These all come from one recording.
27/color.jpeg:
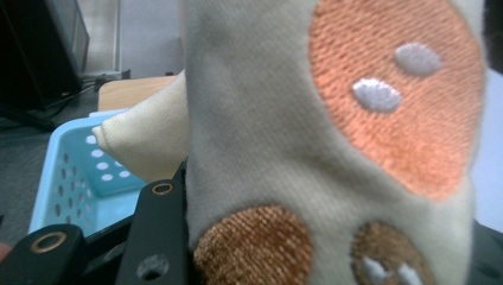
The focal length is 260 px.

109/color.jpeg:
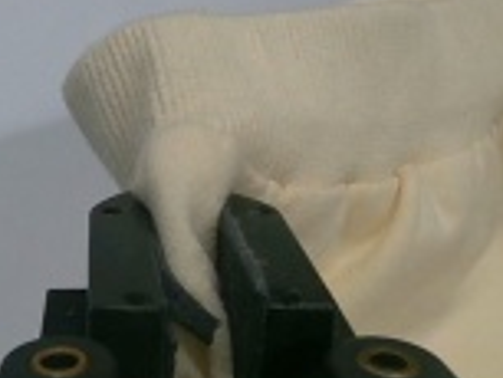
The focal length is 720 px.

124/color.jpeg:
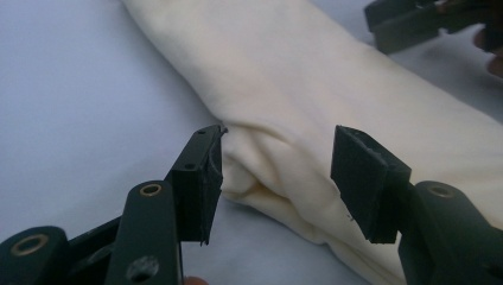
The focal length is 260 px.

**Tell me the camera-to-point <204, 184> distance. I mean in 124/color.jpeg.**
7.8 cm

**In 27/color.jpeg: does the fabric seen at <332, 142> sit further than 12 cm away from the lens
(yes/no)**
no

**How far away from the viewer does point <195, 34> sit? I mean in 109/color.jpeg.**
12.1 cm

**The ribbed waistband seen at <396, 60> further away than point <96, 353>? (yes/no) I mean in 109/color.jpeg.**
yes

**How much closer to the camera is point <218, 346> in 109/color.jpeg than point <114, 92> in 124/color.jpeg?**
6.7 cm

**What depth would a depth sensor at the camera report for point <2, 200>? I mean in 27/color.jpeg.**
93.7 cm

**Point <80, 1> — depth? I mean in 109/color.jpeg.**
26.8 cm

